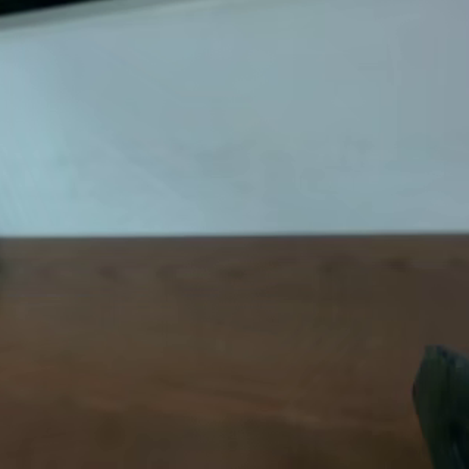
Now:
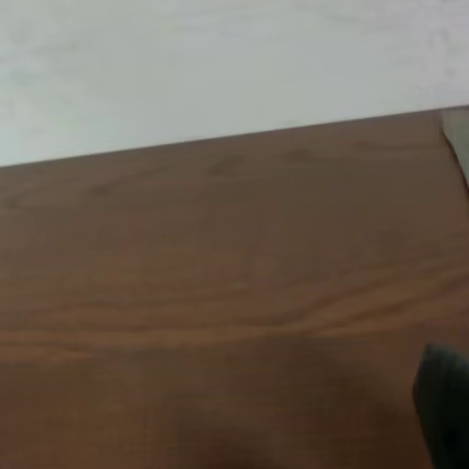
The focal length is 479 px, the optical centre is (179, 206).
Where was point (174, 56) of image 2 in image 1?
[300, 170]
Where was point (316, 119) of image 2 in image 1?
[418, 229]
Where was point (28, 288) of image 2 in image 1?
[182, 355]
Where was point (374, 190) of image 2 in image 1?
[461, 311]
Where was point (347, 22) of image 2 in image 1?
[453, 158]
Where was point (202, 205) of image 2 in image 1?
[314, 301]
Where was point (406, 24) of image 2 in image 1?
out of view
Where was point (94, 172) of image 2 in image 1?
[226, 254]
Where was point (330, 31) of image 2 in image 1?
[436, 163]
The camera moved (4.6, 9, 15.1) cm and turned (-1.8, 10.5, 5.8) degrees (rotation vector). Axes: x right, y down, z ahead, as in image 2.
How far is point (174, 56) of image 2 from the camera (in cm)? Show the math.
Match in image 1: (300, 170)
Lens distortion: small
Without the rotation = (300, 170) rotated by (1.8, -10.5, -5.8) degrees = (205, 149)
Disparity in y = 149 − 56 = 93 px
Pixels from centre = 149 − 206 = -57 px
Depth = (focal length × move down − pixels from centre × move ahead) ÷ disparity = (479 × 9 − (-57) × 15.1) ÷ 93 = (4311 − (-860.7)) ÷ 93 = 5171.7 ÷ 93 = 55.6 cm
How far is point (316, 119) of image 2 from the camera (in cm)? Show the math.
Match in image 1: (418, 229)
Lens distortion: small
Without the rotation = (418, 229) rotated by (1.8, -10.5, -5.8) degrees = (317, 195)
Disparity in y = 195 − 119 = 76 px
Pixels from centre = 195 − 206 = -11 px
Depth = (focal length × move down − pixels from centre × move ahead) ÷ disparity = (479 × 9 − (-11) × 15.1) ÷ 76 = (4311 − (-166.1)) ÷ 76 = 4477.1 ÷ 76 = 58.9 cm
